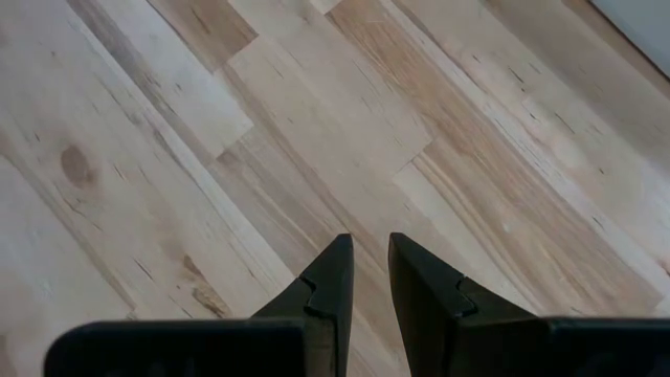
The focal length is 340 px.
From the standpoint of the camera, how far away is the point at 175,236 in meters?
0.219

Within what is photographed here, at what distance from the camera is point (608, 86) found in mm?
228

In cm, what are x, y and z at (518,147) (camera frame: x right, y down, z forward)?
(11.8, -2.8, 22.3)

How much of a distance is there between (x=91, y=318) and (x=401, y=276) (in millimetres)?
220

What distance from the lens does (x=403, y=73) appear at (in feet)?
0.762

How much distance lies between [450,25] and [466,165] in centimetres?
10.1

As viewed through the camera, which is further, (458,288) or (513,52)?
(513,52)

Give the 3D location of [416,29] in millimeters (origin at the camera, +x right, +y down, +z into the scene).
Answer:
(53, -112, 237)

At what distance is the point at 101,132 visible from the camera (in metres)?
0.230

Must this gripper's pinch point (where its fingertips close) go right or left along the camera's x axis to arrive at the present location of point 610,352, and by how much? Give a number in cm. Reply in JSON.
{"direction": "right", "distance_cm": 1.9}

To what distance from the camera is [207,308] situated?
0.694ft

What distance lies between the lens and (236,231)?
0.218 metres

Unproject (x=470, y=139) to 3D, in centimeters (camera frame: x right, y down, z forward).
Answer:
(8.7, -3.3, 22.5)

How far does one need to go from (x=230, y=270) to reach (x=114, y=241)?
0.079m

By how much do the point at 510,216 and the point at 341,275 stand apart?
0.585 feet

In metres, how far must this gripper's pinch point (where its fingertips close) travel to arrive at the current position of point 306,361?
0.073

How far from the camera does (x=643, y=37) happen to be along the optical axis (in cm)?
22.2

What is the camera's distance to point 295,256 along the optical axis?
0.707 ft

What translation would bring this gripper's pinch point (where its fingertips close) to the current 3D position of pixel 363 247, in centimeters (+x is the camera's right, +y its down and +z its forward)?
(0.5, 1.8, 10.6)

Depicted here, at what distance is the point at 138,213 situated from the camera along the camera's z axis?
0.725 feet

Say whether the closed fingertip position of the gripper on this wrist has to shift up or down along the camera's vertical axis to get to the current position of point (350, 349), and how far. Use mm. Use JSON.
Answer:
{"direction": "down", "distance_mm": 79}

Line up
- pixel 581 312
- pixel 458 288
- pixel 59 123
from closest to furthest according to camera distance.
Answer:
pixel 458 288 → pixel 581 312 → pixel 59 123

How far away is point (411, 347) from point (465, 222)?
148 mm

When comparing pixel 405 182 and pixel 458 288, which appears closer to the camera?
pixel 458 288

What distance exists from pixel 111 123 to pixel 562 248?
31.0 cm

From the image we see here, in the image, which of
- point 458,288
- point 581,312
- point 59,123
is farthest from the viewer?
point 59,123
